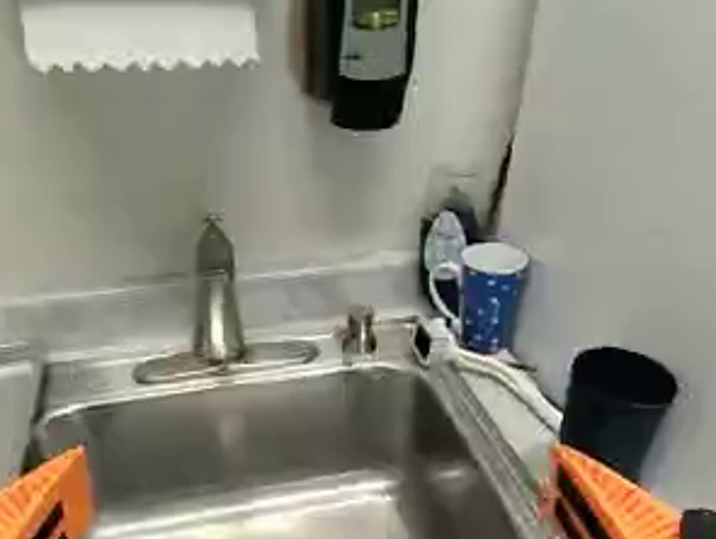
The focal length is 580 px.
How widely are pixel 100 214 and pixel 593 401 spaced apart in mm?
639

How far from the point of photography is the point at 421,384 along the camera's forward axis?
79.5 centimetres

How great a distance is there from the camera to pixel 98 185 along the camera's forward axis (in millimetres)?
751

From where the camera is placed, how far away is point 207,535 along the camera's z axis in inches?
30.42

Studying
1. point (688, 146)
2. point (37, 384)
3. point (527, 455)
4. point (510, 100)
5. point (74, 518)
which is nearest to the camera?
point (74, 518)

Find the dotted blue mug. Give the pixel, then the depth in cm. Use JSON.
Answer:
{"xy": [491, 294], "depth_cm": 79.0}

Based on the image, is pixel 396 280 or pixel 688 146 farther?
pixel 396 280

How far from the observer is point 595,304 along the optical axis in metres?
0.676

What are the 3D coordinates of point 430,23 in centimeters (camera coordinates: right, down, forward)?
(9.0, -31.0, 78.1)

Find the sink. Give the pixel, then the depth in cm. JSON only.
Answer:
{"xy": [302, 508], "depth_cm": 81.8}

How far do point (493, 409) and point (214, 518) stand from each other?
42.2cm

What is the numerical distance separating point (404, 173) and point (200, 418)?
18.01 inches

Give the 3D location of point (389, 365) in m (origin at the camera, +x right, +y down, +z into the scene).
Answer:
(0.044, 0.139, 0.819)

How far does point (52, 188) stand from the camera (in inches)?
28.89

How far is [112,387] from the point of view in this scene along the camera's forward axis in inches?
29.66

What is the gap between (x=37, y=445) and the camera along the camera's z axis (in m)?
0.655

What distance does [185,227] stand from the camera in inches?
32.02

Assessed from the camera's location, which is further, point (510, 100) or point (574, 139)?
point (510, 100)

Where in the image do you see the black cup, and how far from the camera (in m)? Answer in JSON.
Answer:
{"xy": [622, 406], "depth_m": 0.515}

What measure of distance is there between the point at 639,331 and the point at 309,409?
1.412 ft
